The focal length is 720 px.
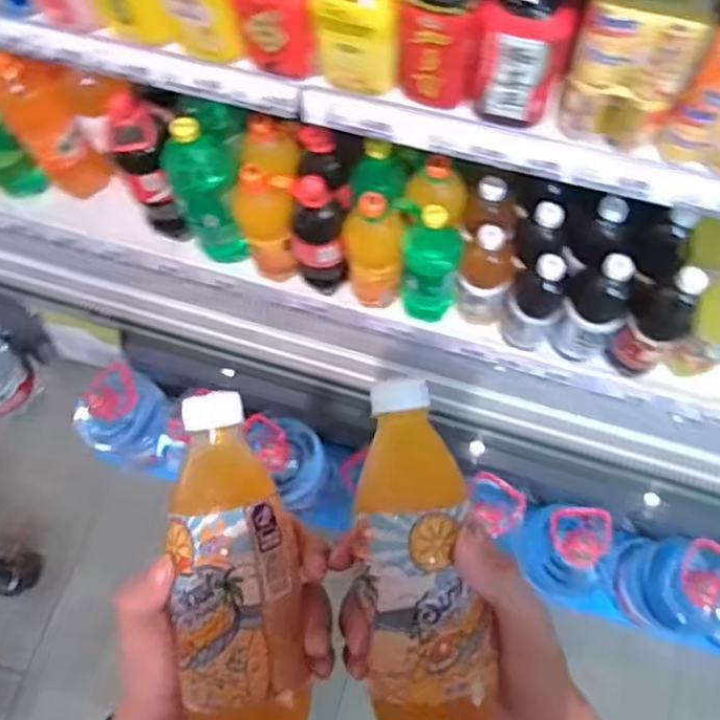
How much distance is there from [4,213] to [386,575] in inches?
50.43

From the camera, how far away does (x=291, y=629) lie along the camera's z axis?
0.375m

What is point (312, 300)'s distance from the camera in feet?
4.101

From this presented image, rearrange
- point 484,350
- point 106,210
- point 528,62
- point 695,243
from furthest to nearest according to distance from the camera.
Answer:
point 106,210
point 484,350
point 695,243
point 528,62

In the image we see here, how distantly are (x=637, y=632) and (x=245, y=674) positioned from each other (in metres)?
1.292

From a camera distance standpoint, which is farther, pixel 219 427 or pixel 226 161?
pixel 226 161

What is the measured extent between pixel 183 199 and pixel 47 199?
16.52 inches

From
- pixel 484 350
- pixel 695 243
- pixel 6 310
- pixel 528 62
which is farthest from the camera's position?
pixel 6 310

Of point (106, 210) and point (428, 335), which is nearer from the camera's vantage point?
point (428, 335)

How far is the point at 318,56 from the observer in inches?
33.04

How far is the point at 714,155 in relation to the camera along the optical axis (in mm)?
784

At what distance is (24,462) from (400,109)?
122.7 centimetres

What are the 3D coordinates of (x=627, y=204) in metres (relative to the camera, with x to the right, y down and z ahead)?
(0.373, -0.218, 0.986)

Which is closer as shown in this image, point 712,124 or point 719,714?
point 712,124

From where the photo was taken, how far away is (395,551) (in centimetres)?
35.0

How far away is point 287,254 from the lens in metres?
1.178

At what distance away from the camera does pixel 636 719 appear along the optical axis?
142.9cm

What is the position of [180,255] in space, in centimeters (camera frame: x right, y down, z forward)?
(-31.8, -19.0, 128.2)

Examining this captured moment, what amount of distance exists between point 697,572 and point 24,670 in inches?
53.23

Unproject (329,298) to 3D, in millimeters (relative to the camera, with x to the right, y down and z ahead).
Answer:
(-51, -109, 1236)

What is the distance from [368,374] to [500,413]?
242mm

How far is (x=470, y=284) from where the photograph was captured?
1.099m

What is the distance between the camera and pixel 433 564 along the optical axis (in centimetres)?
34.6
